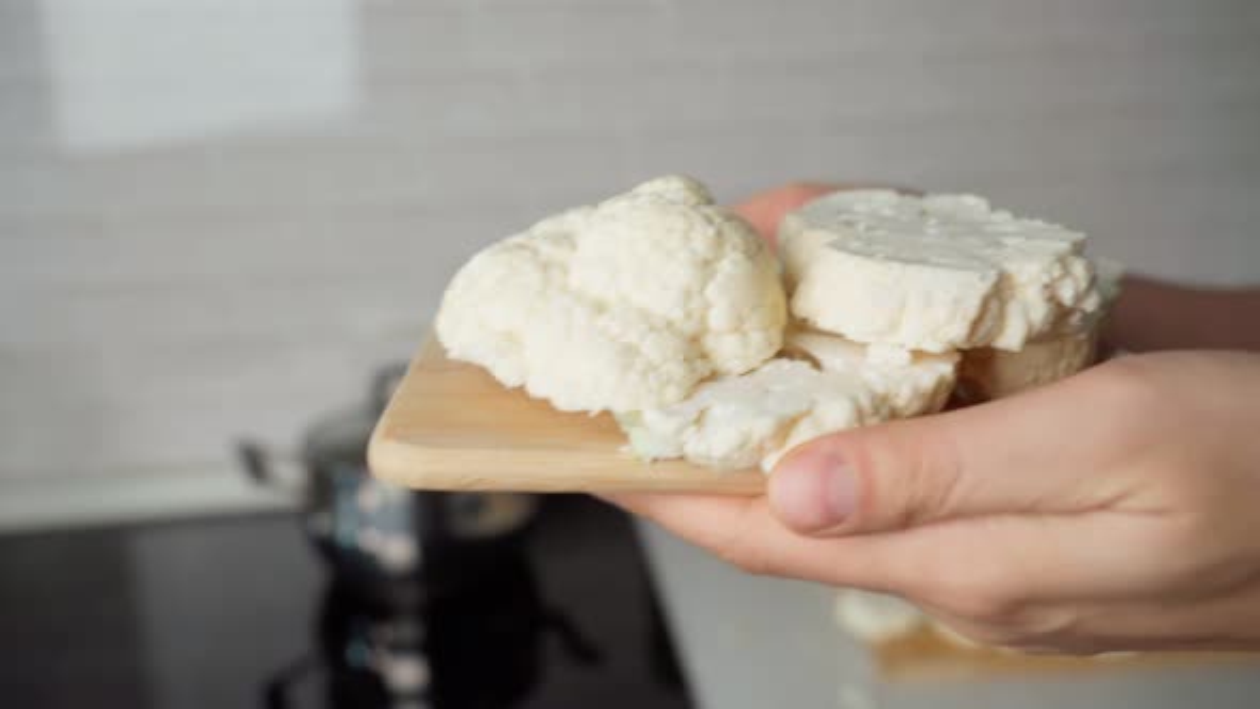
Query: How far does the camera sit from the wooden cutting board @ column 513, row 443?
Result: Approx. 0.436m.
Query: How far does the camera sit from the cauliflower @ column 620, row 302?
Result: Approx. 0.457m.
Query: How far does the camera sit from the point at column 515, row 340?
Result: Approx. 0.462m.
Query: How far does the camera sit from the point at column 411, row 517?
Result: Approx. 0.677m.
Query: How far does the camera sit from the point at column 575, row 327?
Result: Approx. 0.451m.
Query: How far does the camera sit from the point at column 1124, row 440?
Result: Approx. 0.425m.
